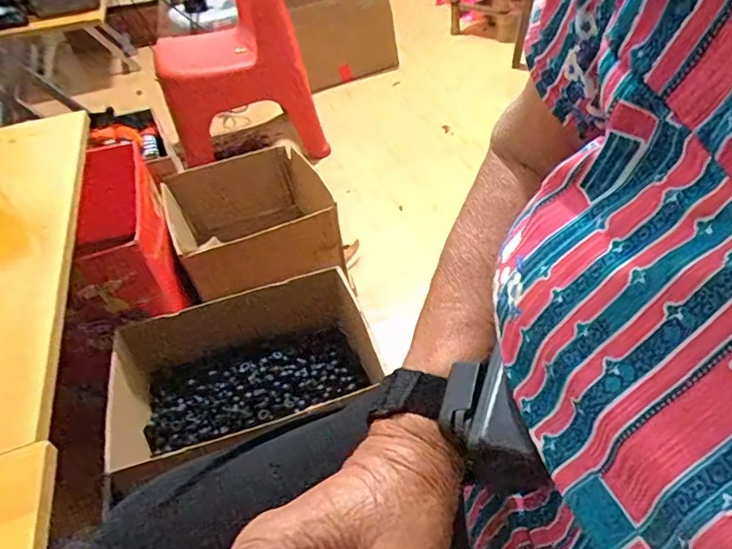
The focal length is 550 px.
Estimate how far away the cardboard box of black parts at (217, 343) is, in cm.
81.0
